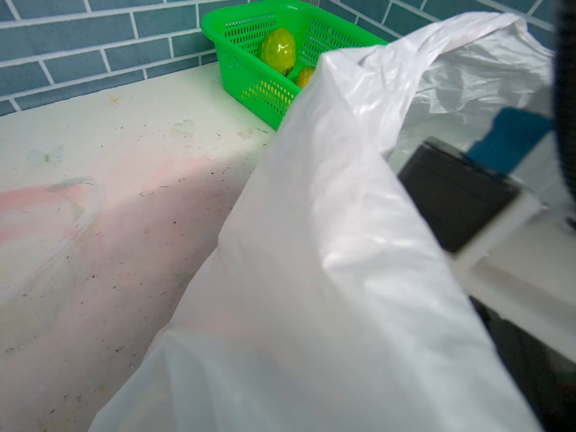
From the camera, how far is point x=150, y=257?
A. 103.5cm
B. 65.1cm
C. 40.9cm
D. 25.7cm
D.

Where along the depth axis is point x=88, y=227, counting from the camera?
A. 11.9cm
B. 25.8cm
B.

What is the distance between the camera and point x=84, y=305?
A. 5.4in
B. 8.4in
B.

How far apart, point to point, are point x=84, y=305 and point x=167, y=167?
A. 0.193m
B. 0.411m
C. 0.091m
A.

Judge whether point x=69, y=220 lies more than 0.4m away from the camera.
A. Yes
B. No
B.

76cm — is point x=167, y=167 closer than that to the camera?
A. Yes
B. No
A.

